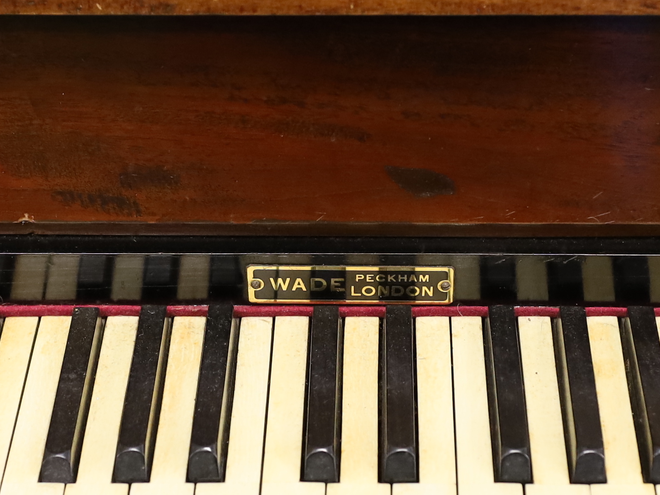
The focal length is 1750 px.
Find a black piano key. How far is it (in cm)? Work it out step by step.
Location: (213, 397)
Edge pixels: (205, 481), (224, 304)
Size in pixels = √((224 − 205)² + (481 − 304)²) = 178 px
True size ≈ 6.5 cm
Depth = focal length × true size / size in pixels = 1750 × 6.5 / 178 = 63.9 cm
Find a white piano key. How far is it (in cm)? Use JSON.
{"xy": [554, 494], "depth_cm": 61.6}
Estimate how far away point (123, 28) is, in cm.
61.3
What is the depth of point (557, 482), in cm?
62.1
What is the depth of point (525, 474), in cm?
61.9
